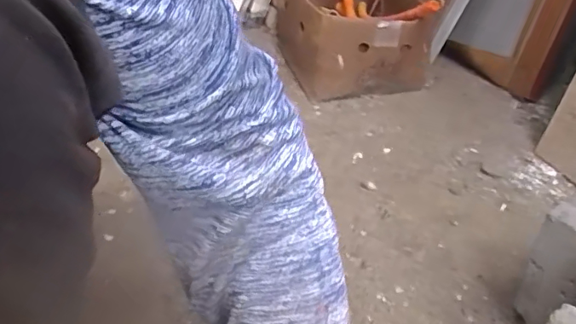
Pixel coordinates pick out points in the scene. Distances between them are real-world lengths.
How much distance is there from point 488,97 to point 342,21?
0.364 metres

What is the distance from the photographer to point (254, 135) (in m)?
0.273

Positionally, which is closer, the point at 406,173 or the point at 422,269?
the point at 422,269

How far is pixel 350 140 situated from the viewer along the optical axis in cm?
97.3

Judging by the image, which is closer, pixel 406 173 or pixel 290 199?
pixel 290 199

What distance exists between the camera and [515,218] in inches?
30.99

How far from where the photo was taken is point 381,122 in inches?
40.11

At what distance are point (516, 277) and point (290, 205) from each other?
1.736 ft

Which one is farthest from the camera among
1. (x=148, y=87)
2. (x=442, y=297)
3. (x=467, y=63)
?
(x=467, y=63)

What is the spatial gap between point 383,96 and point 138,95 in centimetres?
90.8

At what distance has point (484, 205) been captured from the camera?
0.815 metres

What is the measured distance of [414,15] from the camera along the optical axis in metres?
0.942

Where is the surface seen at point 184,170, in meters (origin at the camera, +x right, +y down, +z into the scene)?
(-0.050, 0.004, 0.251)

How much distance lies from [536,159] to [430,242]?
0.937ft

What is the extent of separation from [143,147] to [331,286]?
0.436 ft

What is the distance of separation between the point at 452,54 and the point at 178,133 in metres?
1.055

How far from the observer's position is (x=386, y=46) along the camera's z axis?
0.977 meters

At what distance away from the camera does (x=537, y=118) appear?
992 millimetres

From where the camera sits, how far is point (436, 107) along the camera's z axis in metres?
1.071

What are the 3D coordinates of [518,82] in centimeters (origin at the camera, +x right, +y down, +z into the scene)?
(48.0, -16.7, 104.4)

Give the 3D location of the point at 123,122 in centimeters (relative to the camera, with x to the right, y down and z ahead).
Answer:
(-7.8, -1.9, 24.5)

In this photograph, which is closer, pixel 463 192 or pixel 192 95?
pixel 192 95

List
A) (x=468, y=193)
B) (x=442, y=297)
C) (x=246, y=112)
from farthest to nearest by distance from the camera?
(x=468, y=193) > (x=442, y=297) > (x=246, y=112)
